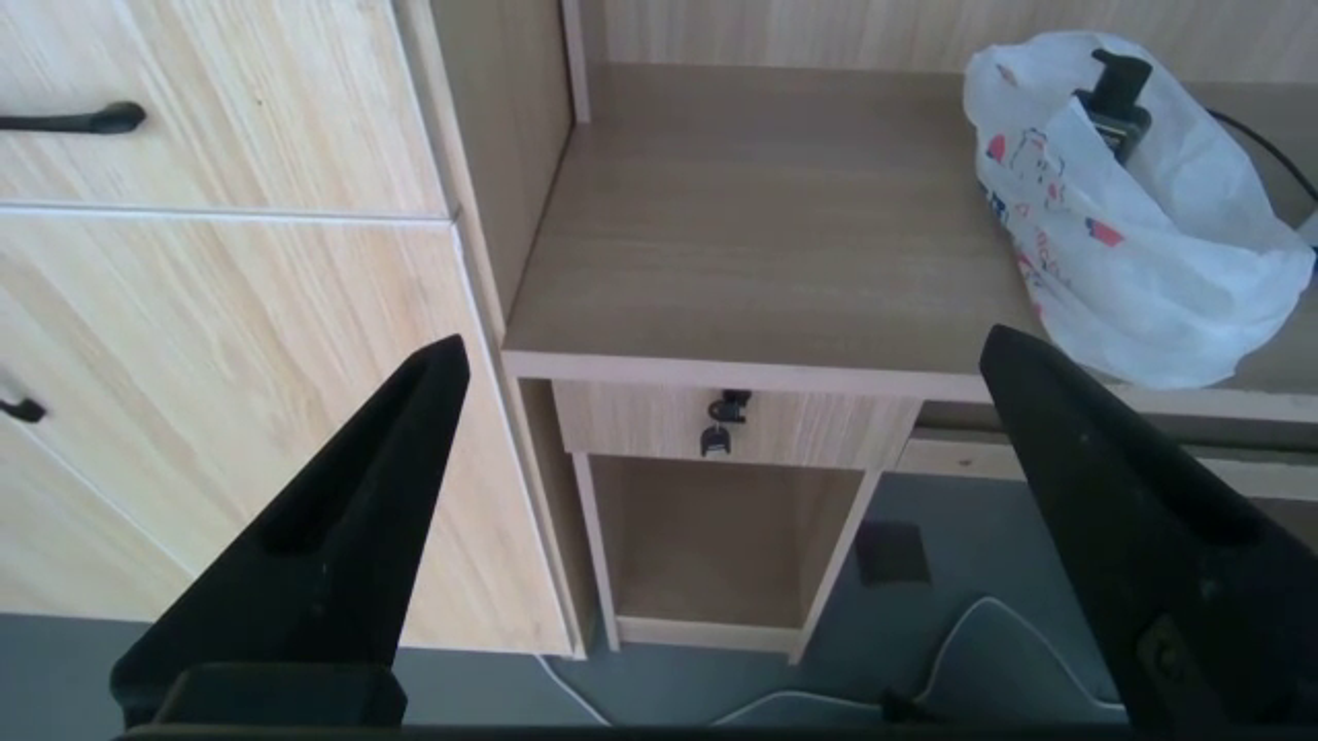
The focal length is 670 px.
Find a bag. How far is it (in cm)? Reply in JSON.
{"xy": [1143, 227], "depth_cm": 41.8}
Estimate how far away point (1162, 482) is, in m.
0.087
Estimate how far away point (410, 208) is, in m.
0.392
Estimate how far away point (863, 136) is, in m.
0.666
